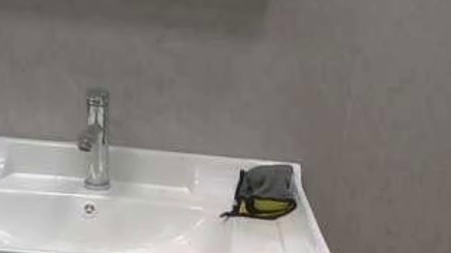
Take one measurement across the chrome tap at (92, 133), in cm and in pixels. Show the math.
Actual size ≈ 19.0 cm
Endpoints: (92, 90), (94, 188)
Apparent size = √((94 − 92)² + (188 − 90)²) = 98 px
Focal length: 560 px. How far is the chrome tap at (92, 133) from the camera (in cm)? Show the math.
Depth = focal length × actual size / apparent size = 560 × 19.0 / 98 = 108.6 cm
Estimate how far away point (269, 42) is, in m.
1.102
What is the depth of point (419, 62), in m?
1.129
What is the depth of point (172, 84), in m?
1.116
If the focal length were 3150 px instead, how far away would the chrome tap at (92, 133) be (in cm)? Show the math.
Depth = focal length × actual size / apparent size = 3150 × 19.0 / 98 = 610.7 cm
